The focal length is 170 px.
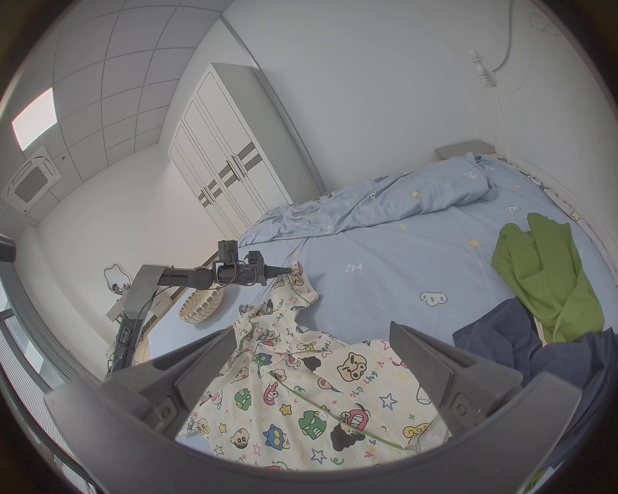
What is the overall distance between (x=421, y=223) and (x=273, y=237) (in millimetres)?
757

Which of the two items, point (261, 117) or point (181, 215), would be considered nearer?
point (261, 117)

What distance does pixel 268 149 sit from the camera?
125.6 cm

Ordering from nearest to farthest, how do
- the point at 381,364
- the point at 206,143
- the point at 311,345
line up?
the point at 381,364 → the point at 311,345 → the point at 206,143

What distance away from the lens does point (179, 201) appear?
2820 mm

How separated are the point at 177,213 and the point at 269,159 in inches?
111.83

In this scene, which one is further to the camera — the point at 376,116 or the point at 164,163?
the point at 164,163

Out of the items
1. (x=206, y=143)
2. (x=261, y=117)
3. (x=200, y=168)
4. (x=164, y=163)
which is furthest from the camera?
(x=164, y=163)

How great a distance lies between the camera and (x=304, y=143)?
1.52 m

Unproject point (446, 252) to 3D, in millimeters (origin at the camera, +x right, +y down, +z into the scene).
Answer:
(338, 12, 336)

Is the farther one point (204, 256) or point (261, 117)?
point (204, 256)

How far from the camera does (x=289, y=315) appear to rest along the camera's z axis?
15.00 inches

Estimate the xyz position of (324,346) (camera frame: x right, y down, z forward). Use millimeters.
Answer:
(31, 195, 300)

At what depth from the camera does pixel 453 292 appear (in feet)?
0.85

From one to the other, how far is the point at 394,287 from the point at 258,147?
1.39 meters

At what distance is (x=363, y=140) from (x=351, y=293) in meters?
1.43

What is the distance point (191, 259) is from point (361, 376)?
3.94 meters

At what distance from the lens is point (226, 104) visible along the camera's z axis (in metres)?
1.03

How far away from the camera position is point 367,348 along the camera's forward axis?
24.2 centimetres

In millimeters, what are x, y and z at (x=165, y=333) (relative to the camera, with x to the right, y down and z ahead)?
(-790, 472, 678)

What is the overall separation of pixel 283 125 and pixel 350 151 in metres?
0.72

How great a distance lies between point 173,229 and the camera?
2.84m

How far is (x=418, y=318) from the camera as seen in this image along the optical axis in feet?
0.87
